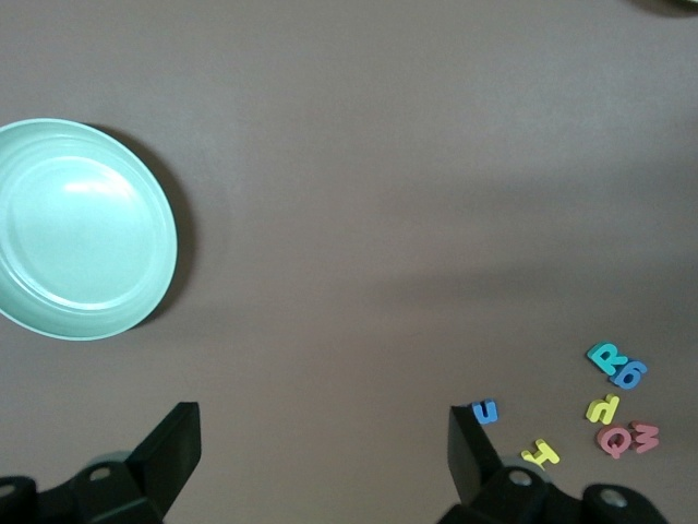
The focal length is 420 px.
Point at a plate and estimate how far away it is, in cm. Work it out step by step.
Position in the image: (88, 234)
Endpoints: (88, 126), (88, 340)
Apparent size = 340 − 126 = 214 px
Actual size ≈ 19.6 cm
Distance = focal length × actual size / apparent size = 420 × 19.6 / 214 = 38.5 cm
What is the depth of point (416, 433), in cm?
45.5
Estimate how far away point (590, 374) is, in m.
0.443
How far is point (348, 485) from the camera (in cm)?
46.8
